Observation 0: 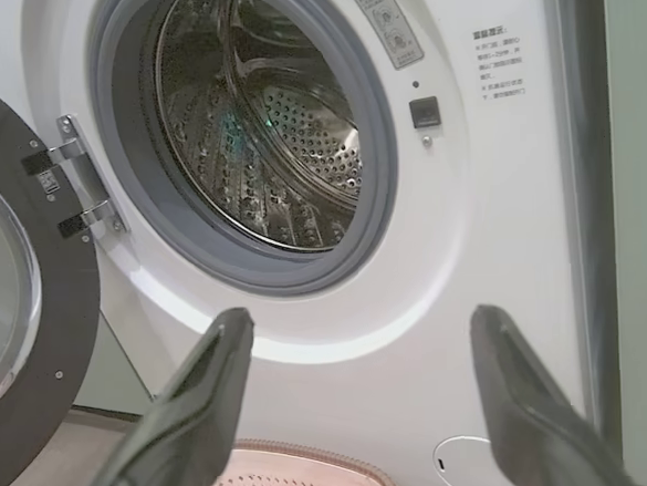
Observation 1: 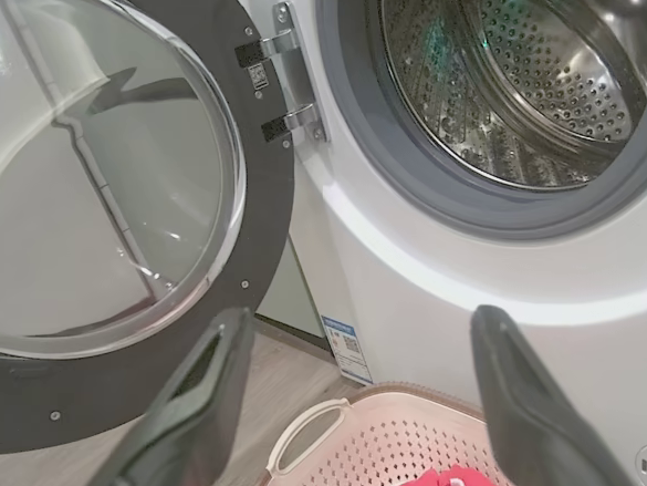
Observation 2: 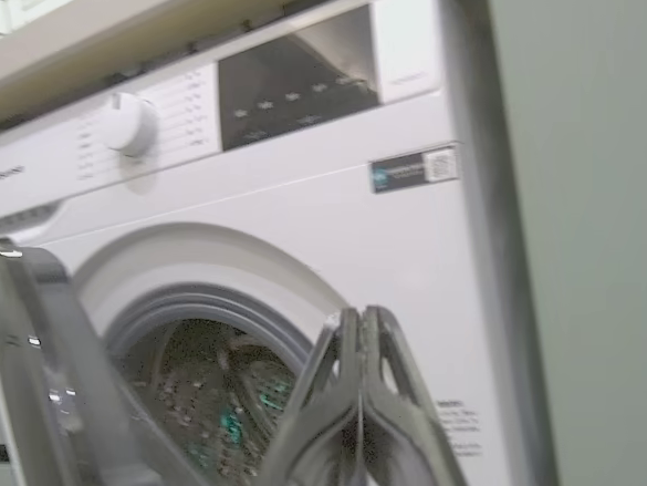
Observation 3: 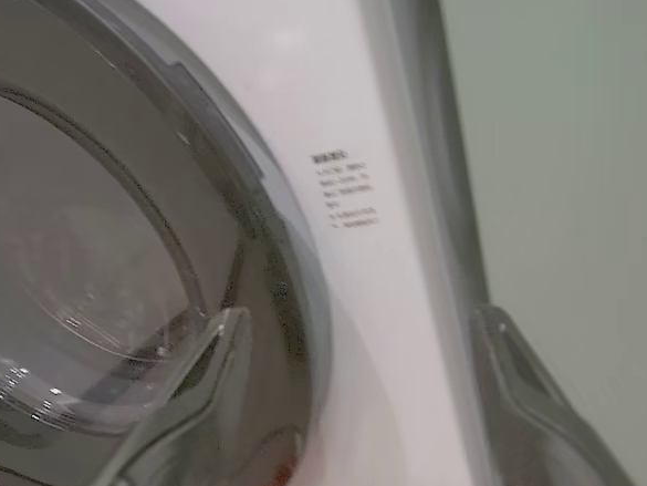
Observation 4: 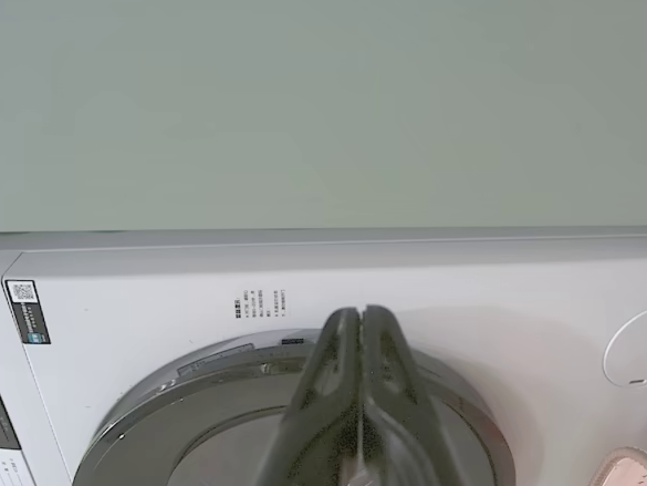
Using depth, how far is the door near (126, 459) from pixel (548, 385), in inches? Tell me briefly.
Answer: Around 18.2 inches, point to point.
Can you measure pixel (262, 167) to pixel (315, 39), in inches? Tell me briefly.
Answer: The distance is about 4.4 inches.
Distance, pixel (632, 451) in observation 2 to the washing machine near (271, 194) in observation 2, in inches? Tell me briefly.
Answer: It's about 13.8 inches.
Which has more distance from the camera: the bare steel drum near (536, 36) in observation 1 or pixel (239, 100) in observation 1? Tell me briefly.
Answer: The bare steel drum near (536, 36) in observation 1 is the more distant one.
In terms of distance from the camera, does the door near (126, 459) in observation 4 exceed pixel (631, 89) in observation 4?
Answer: yes
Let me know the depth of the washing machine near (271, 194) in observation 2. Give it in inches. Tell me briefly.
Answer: It's roughly 18.9 inches from the lens.
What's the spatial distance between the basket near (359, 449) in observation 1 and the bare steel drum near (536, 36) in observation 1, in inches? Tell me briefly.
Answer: I get 21.1 inches.
